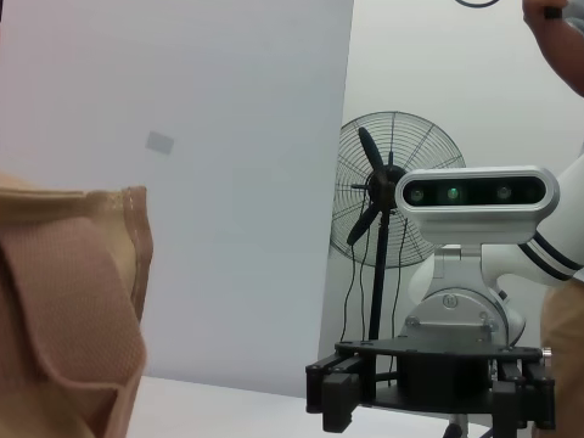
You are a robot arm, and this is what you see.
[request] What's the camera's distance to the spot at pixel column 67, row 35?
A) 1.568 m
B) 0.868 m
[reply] B
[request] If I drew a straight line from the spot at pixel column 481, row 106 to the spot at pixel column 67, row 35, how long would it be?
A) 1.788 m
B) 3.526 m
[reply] A
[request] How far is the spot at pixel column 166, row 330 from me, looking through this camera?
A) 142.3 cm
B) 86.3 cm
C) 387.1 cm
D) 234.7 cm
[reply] B
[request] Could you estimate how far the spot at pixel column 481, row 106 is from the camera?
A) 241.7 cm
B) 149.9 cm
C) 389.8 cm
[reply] A
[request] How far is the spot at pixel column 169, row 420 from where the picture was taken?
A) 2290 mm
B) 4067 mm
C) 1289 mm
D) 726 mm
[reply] D
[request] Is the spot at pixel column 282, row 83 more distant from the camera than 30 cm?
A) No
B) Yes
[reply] B
